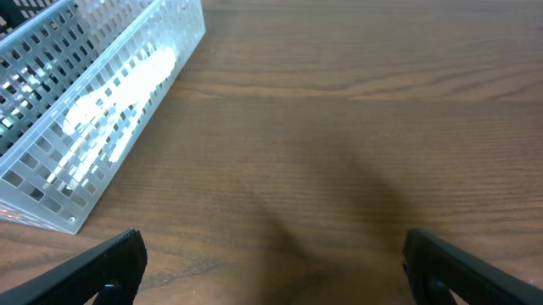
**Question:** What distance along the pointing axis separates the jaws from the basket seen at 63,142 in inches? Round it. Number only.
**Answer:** 4

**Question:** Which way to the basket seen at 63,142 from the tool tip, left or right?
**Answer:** left

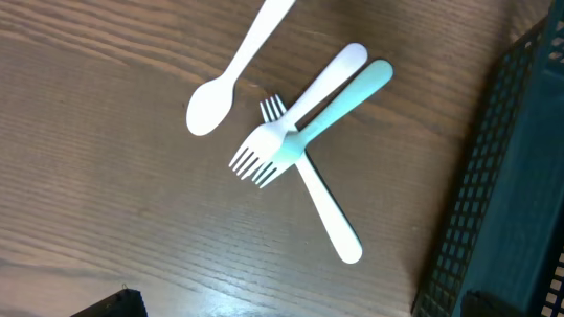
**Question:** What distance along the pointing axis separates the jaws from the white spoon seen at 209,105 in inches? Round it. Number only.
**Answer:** 9

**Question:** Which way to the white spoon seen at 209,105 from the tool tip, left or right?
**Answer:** left

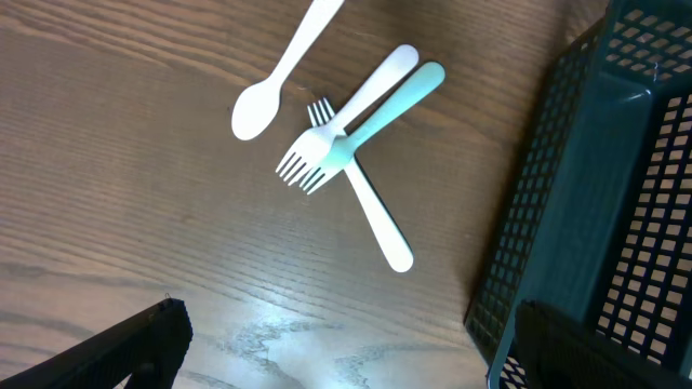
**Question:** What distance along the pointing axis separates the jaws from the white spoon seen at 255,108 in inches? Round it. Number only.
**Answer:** 9

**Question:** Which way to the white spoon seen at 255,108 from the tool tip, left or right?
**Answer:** left

